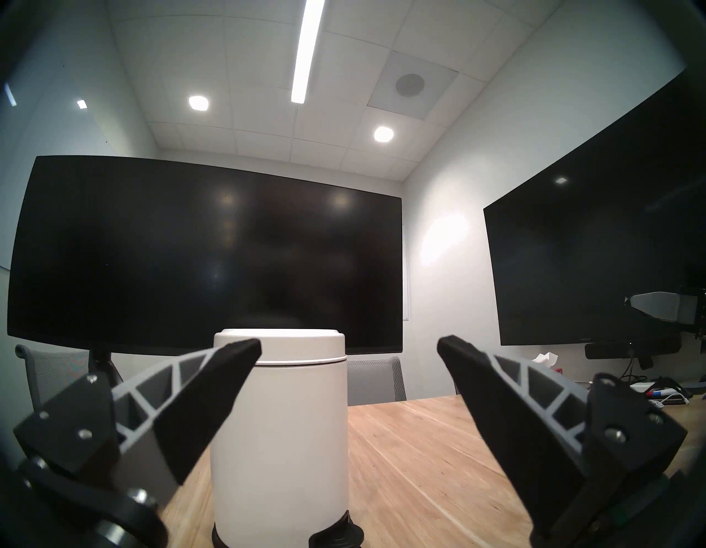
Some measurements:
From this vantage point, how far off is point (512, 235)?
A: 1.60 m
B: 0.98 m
A

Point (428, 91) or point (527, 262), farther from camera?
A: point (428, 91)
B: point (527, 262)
A

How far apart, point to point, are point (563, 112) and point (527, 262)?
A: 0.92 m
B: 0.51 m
A

